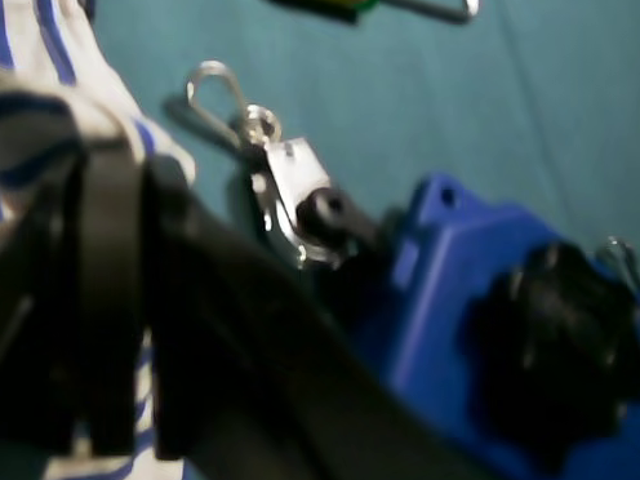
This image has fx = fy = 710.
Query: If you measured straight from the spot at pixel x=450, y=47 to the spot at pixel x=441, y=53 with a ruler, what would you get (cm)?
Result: 0.8cm
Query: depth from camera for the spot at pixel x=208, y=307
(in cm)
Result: 8.6cm
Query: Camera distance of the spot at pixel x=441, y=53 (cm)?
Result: 34.5cm
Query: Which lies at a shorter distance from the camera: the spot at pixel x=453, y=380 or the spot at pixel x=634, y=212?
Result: the spot at pixel x=453, y=380
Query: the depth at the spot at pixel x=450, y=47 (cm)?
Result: 34.9cm
